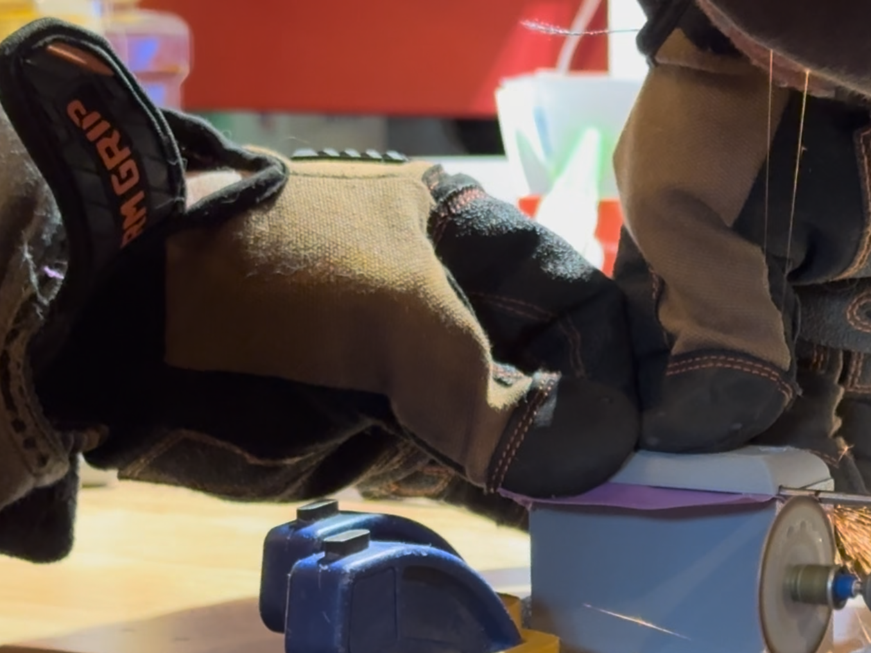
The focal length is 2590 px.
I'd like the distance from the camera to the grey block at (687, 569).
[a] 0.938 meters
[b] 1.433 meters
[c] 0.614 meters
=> [c] 0.614 meters
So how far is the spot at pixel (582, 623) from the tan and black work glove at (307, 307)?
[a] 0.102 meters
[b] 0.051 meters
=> [a] 0.102 meters
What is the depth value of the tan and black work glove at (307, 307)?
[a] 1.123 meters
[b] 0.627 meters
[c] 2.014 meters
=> [b] 0.627 meters
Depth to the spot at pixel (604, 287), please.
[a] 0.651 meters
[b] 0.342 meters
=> [a] 0.651 meters
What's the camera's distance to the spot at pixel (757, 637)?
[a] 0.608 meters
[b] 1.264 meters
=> [a] 0.608 meters
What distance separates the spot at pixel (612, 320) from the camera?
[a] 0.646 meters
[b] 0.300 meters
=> [a] 0.646 meters
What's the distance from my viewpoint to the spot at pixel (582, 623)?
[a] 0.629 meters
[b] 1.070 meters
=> [a] 0.629 meters
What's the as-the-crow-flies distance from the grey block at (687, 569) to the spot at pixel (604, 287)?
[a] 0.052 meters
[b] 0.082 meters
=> [b] 0.082 meters
